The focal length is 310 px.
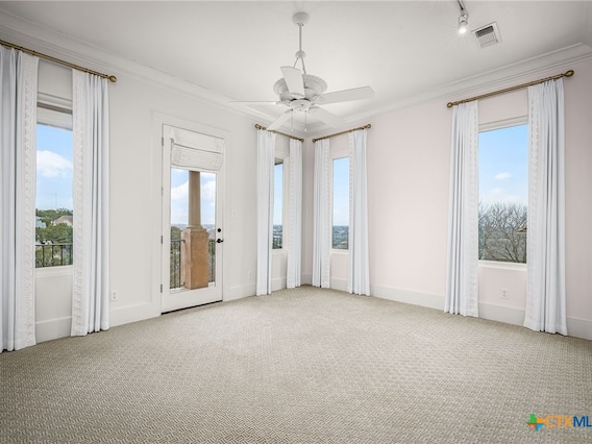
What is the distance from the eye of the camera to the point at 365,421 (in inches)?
72.3

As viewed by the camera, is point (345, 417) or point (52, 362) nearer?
point (345, 417)

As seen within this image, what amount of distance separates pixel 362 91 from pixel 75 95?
9.15 ft

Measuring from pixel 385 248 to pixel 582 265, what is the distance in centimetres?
218

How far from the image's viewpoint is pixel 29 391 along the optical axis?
2025 millimetres

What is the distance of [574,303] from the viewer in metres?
3.34

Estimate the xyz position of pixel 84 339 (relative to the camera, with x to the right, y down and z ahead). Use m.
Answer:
(-2.06, 1.14, 2.97)

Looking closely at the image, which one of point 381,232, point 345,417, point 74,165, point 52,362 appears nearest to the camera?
point 345,417

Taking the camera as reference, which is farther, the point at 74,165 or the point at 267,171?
the point at 267,171

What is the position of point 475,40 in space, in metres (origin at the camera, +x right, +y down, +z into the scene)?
(1.73, -1.76, 3.14)

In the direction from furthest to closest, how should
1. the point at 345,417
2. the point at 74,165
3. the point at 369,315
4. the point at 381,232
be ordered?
the point at 381,232 > the point at 369,315 > the point at 74,165 > the point at 345,417

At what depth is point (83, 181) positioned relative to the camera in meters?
3.08

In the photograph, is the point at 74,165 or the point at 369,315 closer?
the point at 74,165

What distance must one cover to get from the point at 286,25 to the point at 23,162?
8.68 feet

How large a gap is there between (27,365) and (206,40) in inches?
128

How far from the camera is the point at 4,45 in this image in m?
2.62

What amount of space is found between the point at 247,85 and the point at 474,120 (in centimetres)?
289

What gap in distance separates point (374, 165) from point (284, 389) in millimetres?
3735

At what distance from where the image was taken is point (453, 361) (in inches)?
106

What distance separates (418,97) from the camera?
4458 mm

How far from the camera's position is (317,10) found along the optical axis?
2643mm

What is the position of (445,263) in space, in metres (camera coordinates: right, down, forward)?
(1.96, 0.54, 4.26)

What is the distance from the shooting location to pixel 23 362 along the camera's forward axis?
8.01ft
